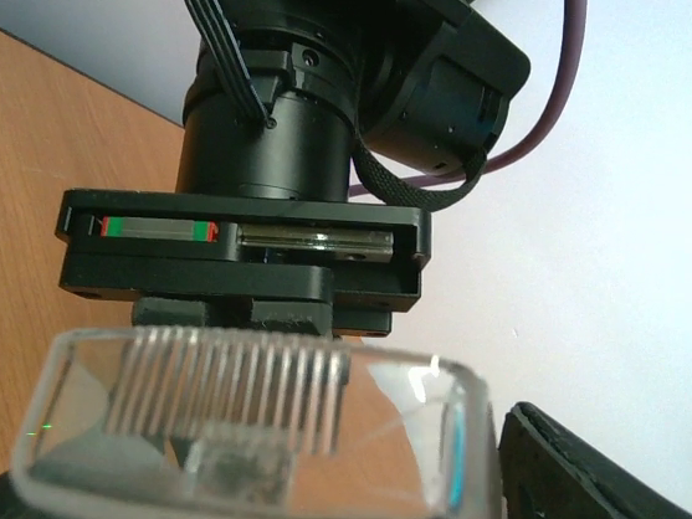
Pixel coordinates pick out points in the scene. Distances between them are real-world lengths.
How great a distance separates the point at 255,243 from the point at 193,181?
31 mm

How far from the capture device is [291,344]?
6.6 centimetres

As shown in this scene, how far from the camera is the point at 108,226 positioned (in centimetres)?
12.6

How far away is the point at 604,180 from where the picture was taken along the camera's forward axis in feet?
2.08

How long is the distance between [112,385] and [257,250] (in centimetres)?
7.0

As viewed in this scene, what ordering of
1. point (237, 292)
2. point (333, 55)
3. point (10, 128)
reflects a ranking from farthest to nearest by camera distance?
1. point (10, 128)
2. point (333, 55)
3. point (237, 292)

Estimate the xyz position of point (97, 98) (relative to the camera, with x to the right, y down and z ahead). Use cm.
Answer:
(-26.0, -16.9, 49.3)

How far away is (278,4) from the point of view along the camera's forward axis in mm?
152

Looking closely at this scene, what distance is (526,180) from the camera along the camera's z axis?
67.4 cm

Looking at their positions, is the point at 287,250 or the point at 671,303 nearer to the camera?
the point at 287,250

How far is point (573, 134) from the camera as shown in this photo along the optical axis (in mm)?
657

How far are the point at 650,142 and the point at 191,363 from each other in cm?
70.3

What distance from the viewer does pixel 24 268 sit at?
0.30 metres

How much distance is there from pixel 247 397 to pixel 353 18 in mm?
151

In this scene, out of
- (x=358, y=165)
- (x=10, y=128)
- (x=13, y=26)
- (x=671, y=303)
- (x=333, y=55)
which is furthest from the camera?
(x=671, y=303)

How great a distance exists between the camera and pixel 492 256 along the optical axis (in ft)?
2.22

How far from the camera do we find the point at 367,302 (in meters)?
0.15

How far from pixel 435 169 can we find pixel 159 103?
1.871 feet

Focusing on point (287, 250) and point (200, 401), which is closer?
point (200, 401)

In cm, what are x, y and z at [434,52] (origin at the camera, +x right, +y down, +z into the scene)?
(3.2, -7.5, 17.6)

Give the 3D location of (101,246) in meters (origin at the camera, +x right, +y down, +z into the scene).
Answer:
(-0.064, -0.003, 0.124)

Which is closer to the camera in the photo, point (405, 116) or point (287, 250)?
point (287, 250)

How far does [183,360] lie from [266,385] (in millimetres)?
12
